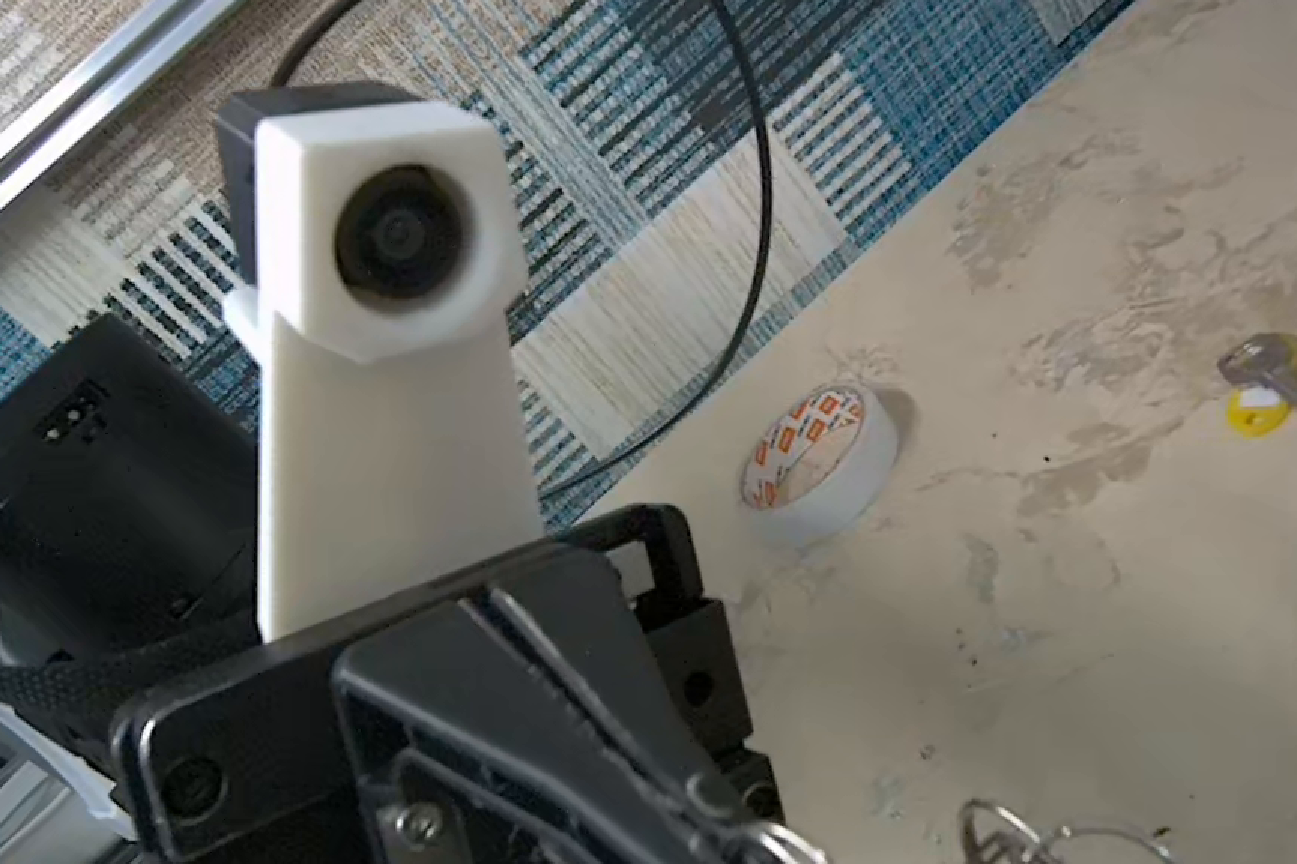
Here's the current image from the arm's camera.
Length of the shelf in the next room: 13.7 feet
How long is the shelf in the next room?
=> The shelf in the next room is 13.7 feet long.
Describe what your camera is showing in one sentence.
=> Part of a gripper with a white camera-like mount is in front of a beige, stained surface holding a roll of tape, with patterned carpet beyond it.
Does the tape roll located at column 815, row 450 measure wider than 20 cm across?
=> Nope.
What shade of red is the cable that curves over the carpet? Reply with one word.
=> Black.
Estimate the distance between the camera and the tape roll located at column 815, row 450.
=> 52.8 cm.
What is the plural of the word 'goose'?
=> Geese
